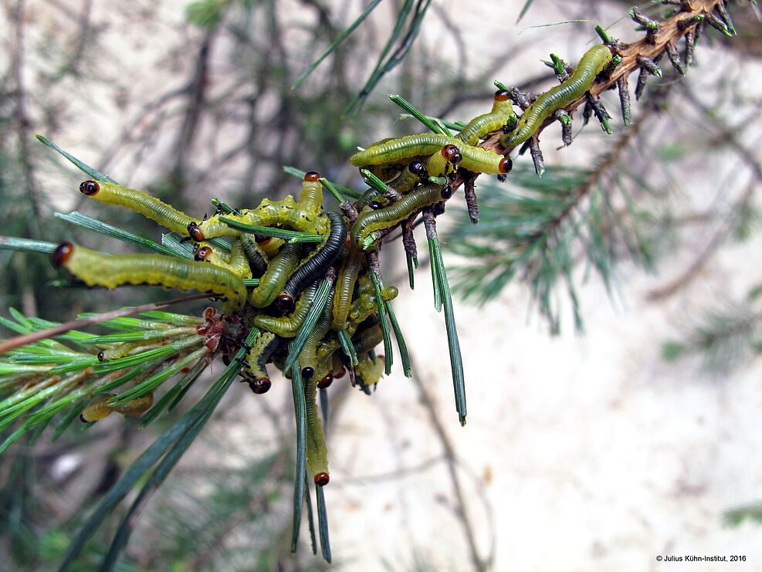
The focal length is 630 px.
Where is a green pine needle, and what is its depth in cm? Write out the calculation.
Location: (113, 232)
Edge pixels: (55, 212), (177, 254)
Size in the image = √((177 - 55)² + (254 - 212)²) = 129 px
Actual size ≈ 1.6 cm
Distance from the camera = focal length × actual size / size in the image = 630 × 1.6 / 129 = 7.8 cm
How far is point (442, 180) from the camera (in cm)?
7.7
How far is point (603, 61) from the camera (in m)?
0.085
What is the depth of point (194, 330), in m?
0.079
